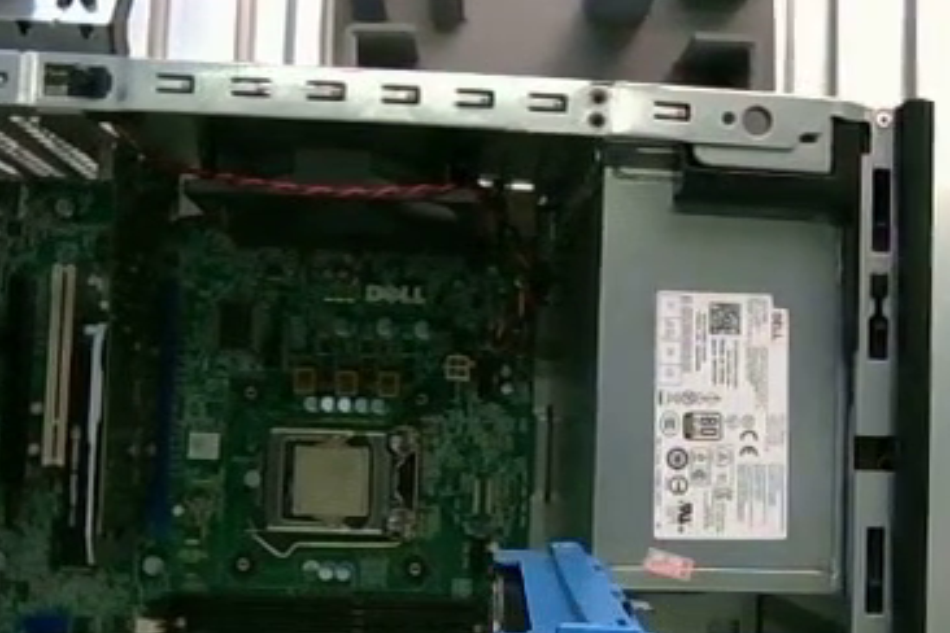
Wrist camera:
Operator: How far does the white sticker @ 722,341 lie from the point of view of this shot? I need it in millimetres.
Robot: ~323 mm.
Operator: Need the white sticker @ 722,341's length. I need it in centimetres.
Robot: ~7.7 cm.
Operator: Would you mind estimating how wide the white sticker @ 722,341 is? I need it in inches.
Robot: ~1.6 in.
